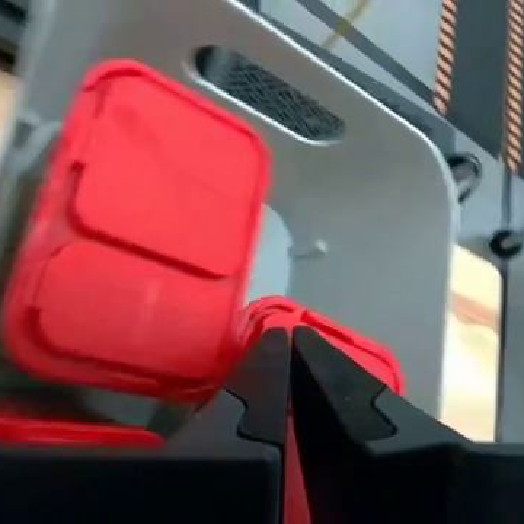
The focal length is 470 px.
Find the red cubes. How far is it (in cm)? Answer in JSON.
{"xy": [141, 232], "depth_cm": 8.9}
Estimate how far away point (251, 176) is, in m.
0.104
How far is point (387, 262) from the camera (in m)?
0.166
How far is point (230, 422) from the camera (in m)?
0.063
